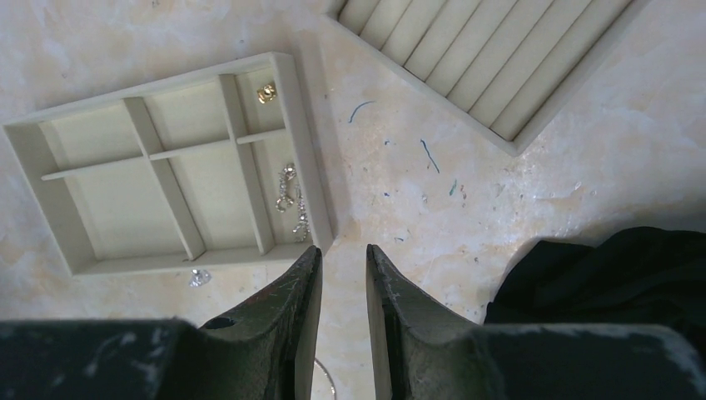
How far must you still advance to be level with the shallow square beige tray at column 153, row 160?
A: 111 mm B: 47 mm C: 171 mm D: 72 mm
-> A
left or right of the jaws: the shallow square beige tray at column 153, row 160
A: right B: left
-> B
